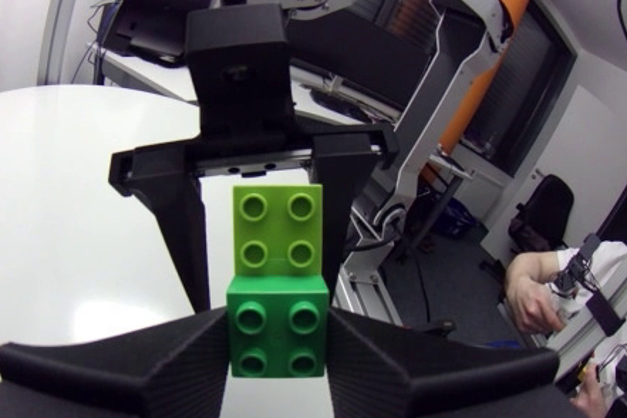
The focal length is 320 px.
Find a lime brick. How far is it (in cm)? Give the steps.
Pixel: (276, 209)
Endpoints: (233, 230), (322, 230)
Apparent size = 322 − 233 = 89 px
True size ≈ 3.0 cm
Depth = focal length × true size ÷ apparent size = 320 × 3.0 ÷ 89 = 10.8 cm
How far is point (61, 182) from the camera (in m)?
0.407
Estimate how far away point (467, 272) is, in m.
2.313
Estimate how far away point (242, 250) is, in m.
0.105
